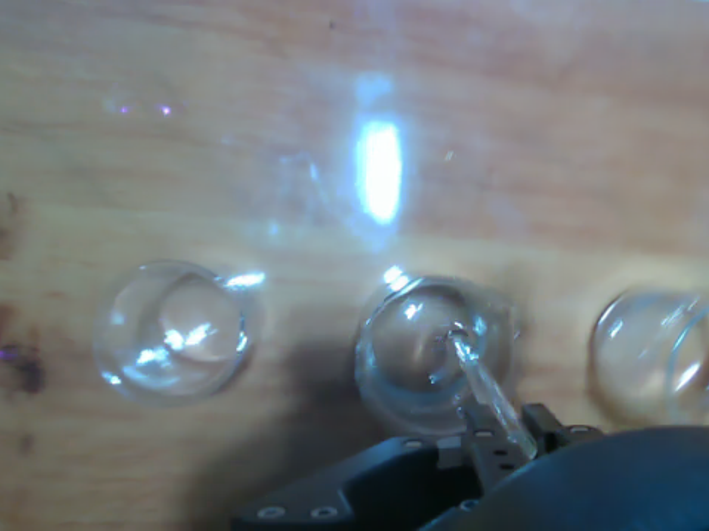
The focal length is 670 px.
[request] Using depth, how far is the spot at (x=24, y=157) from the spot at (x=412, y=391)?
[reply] 11.0 inches
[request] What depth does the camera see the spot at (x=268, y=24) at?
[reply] 16.5 inches
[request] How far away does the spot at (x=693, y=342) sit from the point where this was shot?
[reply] 16.9 inches
